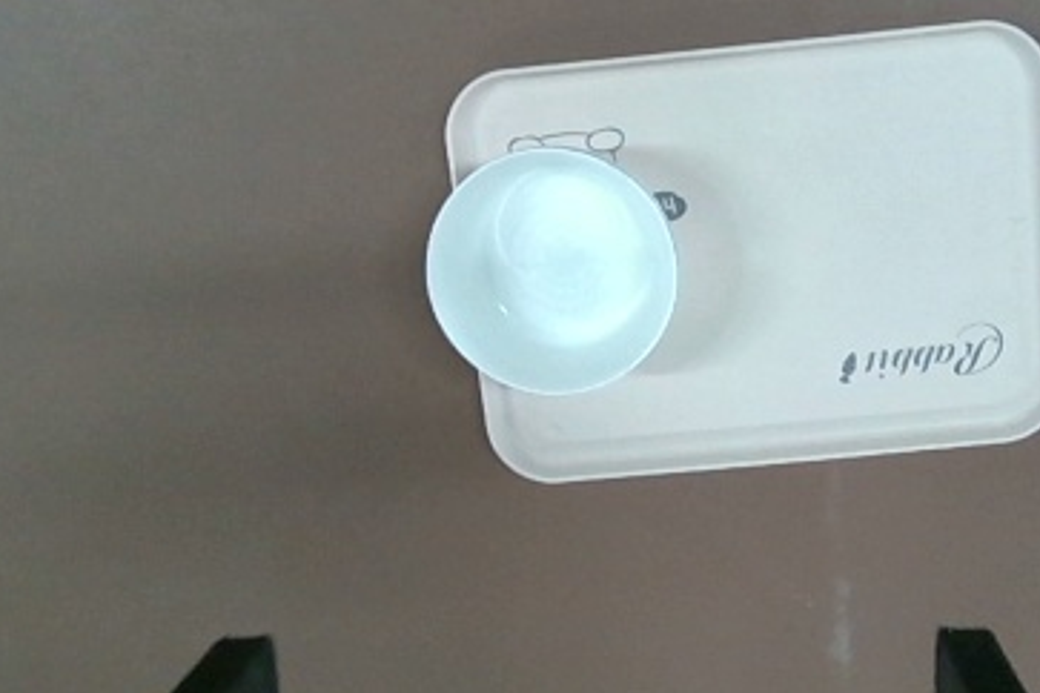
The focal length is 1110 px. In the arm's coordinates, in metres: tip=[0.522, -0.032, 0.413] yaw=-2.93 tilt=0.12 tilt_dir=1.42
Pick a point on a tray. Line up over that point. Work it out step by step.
Tray: at (946, 224)
Going straight down, the gripper lands at: (695, 195)
Error right in the picture ~ 0.129 m
Error up in the picture ~ -0.017 m
Picture right, in the arm's axes = (cos(yaw), sin(yaw)) = (cos(-2.93), sin(-2.93)) = (-0.978, -0.210)
Picture up, in the arm's axes = (-sin(yaw), cos(yaw)) = (0.210, -0.978)
Move = error right * picture right + error up * picture up = 0.129 * (-0.978, -0.210) + (-0.017) * (0.210, -0.978) = (-0.130, -0.010) m
Goal = tip + move = (0.522, -0.032) + (-0.130, -0.010) = (0.392, -0.042) m
Distance to move = sqrt((-0.130)**2 + (-0.010)**2) = 0.130 m
Lined up before the move (within 0.02 m)? 0.130 >= 0.02, so no
